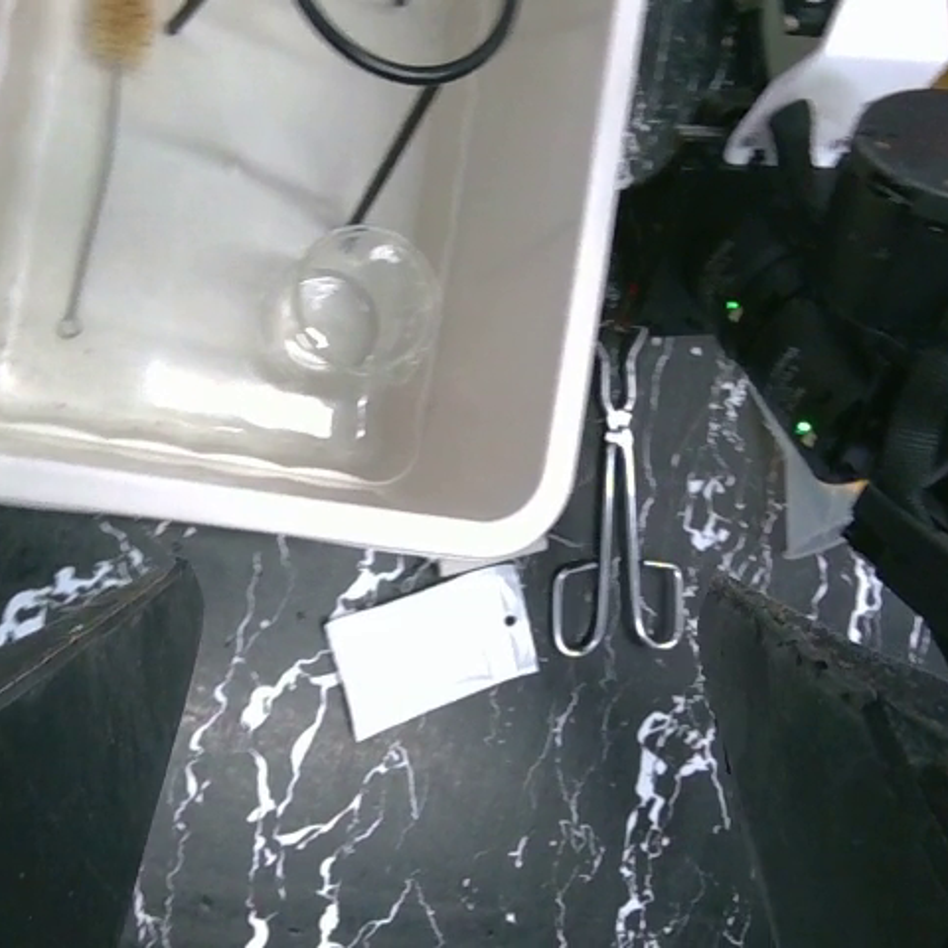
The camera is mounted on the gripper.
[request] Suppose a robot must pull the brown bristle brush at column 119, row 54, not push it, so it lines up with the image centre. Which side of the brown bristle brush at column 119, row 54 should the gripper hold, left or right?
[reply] Right
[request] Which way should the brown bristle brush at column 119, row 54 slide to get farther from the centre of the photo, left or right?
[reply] Left
